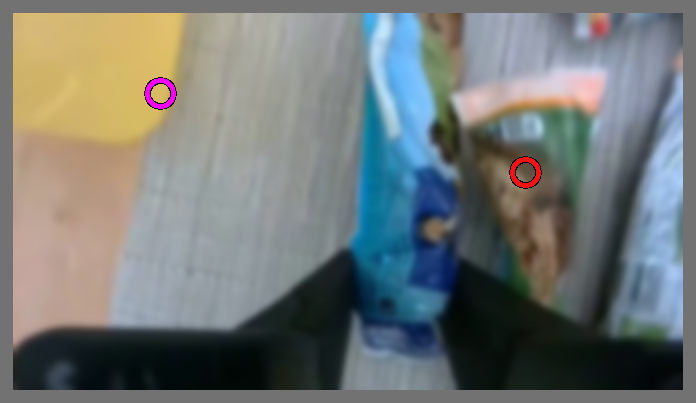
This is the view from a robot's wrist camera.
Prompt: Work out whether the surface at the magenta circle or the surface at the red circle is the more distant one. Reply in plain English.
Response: Between the surface at the red circle and the surface at the magenta circle, the one that lies farther from the camera is the surface at the magenta circle.

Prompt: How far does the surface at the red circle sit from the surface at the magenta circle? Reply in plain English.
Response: distance from the surface at the magenta circle to the surface at the red circle is roughly 0.127 metres

